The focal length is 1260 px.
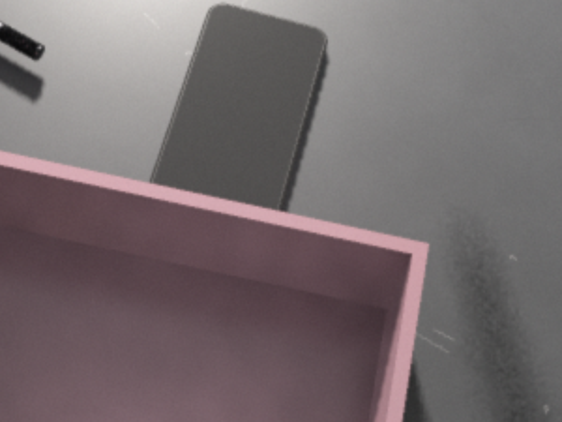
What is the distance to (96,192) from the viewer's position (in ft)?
1.889

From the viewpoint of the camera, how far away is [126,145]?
66.2cm

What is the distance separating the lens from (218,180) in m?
0.649

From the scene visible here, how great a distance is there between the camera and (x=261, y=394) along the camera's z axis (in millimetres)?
611

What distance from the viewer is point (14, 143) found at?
0.657 metres

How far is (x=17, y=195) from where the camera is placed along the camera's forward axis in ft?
1.959

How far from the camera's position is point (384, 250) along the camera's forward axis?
571 millimetres
